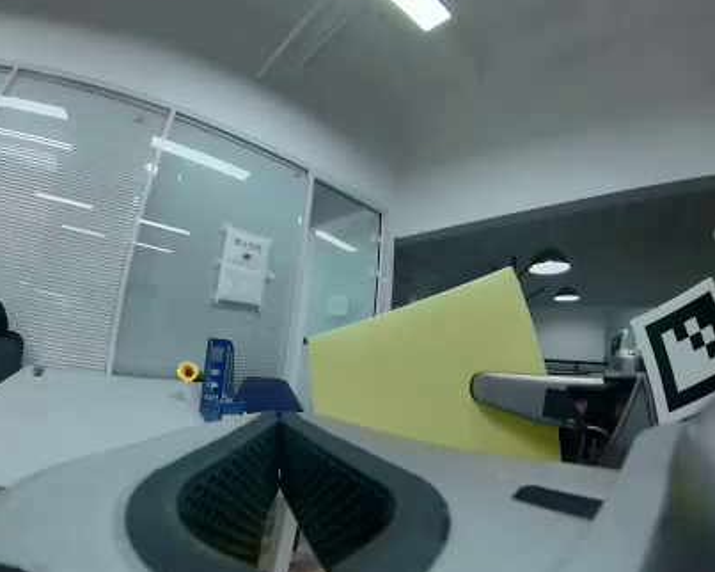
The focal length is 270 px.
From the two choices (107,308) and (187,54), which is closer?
(107,308)

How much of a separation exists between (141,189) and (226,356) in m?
1.068

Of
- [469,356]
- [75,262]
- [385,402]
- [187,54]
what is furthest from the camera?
[187,54]

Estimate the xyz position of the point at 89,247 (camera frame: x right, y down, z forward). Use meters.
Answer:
(-1.305, -0.197, 0.887)

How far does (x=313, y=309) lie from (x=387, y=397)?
1.774m

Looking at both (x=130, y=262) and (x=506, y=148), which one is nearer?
(x=130, y=262)

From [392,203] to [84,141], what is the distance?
8.624ft

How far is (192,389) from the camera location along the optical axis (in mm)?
947

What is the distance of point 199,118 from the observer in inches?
52.21

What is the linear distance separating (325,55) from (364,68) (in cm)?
45.7

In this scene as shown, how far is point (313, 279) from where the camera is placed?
201.7 centimetres

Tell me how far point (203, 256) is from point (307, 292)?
828 mm

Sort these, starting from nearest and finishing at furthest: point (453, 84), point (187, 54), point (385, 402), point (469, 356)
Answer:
point (469, 356), point (385, 402), point (187, 54), point (453, 84)

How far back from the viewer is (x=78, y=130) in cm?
80.5

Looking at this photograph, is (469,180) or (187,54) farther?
(469,180)

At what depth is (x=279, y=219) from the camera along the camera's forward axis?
1770mm

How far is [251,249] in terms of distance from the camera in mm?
1581

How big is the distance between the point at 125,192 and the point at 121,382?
1.020 meters

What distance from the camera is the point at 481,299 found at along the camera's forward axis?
244 mm

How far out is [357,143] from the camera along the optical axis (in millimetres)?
2441

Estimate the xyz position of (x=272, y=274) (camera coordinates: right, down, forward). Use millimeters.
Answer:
(-554, -77, 1699)

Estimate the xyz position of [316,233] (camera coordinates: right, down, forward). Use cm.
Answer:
(-30.9, -41.5, 207.6)

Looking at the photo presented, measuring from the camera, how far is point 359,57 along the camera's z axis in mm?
2212
